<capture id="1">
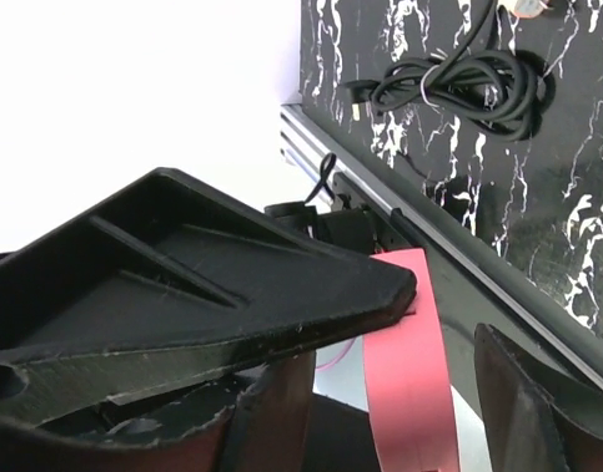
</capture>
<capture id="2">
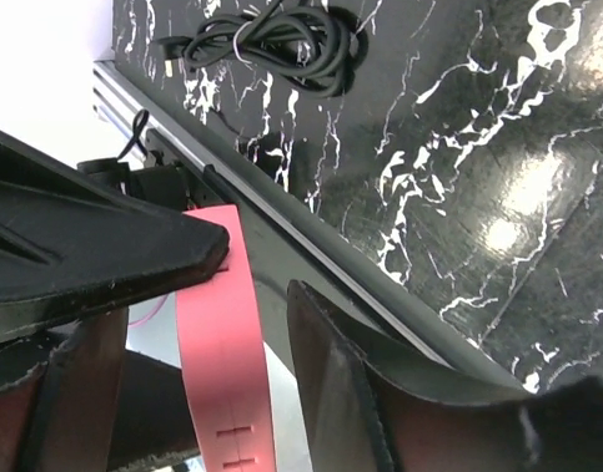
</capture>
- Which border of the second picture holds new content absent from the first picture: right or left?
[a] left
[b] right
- [b] right
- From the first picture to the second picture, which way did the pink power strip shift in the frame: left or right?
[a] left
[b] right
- [a] left
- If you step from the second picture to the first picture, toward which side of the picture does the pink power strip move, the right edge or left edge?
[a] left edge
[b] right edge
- [b] right edge
